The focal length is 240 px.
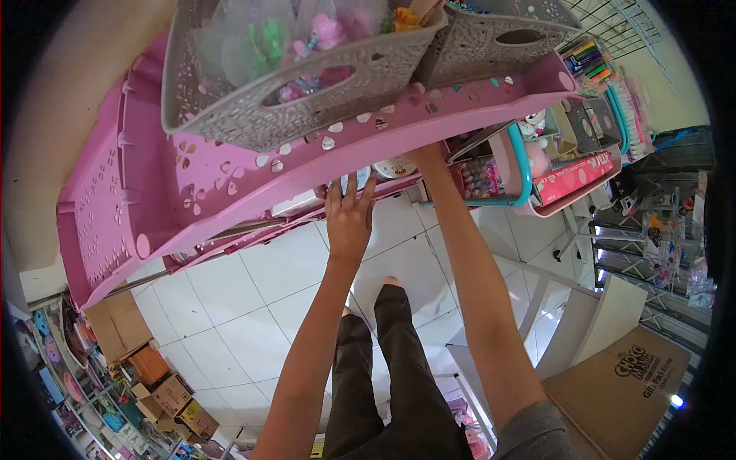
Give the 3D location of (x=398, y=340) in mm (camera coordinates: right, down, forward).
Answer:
(112, 362, 669)

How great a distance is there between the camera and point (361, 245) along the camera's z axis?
332 mm

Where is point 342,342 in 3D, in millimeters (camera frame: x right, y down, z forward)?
(-79, 466, 852)

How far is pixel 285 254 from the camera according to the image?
4.213ft

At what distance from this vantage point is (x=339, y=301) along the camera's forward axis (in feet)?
0.997

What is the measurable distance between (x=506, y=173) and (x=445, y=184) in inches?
5.74

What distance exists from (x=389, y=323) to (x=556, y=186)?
0.707 metres

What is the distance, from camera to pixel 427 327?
0.867 metres

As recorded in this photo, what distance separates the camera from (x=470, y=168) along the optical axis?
0.541 metres

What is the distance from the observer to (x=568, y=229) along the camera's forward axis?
3.057 ft

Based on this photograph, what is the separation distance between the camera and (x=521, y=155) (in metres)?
0.245

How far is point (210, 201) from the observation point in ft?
0.447

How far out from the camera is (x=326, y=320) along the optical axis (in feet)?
0.943

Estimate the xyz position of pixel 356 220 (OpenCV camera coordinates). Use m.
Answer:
(-0.008, -0.006, 0.335)
